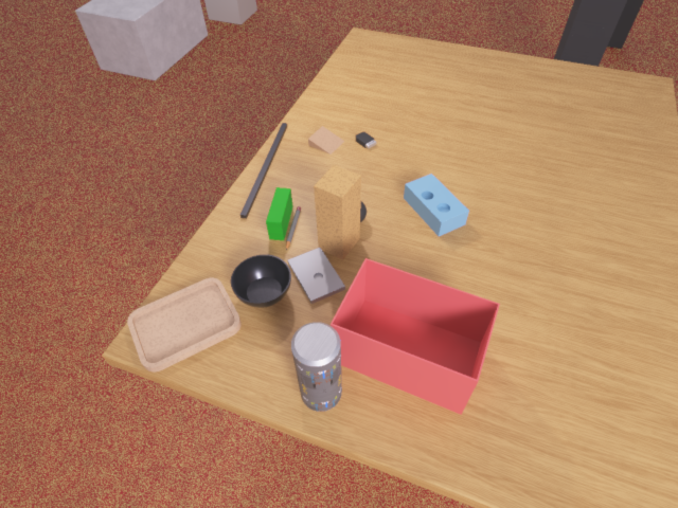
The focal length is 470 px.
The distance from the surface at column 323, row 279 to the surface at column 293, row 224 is 12.6 cm.
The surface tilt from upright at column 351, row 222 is 0°.
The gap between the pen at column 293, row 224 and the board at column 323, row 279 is 2.3 cm.
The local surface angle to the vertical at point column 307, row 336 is 90°.
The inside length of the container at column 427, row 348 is 17.2 cm.
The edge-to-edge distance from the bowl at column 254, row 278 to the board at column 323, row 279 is 2.0 cm.
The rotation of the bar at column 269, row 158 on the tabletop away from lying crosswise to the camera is 79°.
